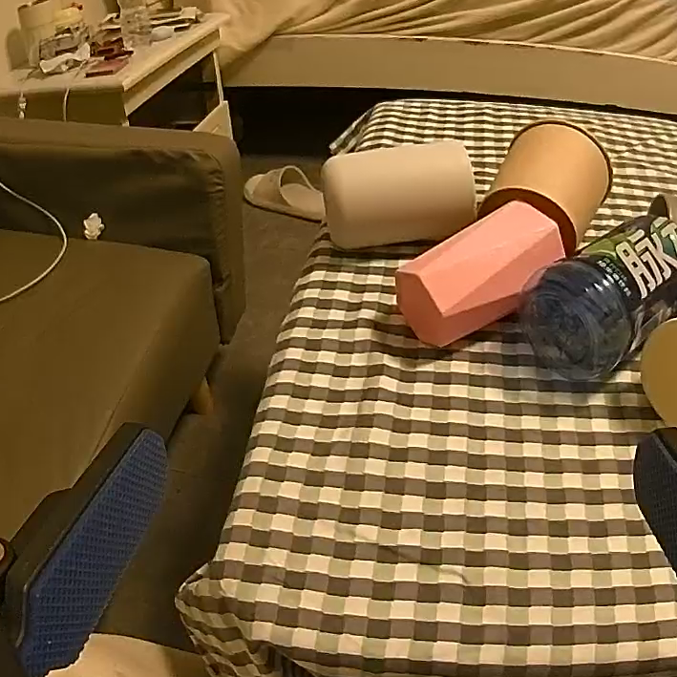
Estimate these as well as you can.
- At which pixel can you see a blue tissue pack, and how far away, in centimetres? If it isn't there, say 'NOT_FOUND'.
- NOT_FOUND
- Point to a desk, then give the depth in centimetres. If it isn't there, say 'NOT_FOUND'.
- [467, 530], 25.9 centimetres
